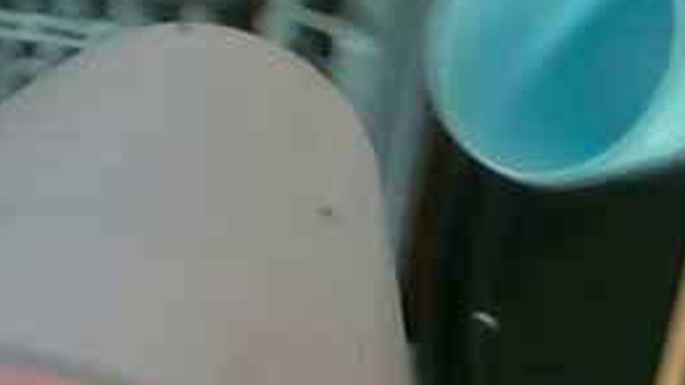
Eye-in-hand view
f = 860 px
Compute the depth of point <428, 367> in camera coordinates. Approximately 12.8 inches
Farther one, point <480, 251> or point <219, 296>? Point <480, 251>
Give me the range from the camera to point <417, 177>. Approximately 12.9 inches
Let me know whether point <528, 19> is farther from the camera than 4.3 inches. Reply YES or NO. YES
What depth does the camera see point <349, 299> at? Approximately 3.6 inches
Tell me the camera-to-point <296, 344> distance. Approximately 3.1 inches
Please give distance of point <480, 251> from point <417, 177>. Approximately 1.5 inches
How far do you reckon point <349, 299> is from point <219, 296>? Approximately 0.7 inches
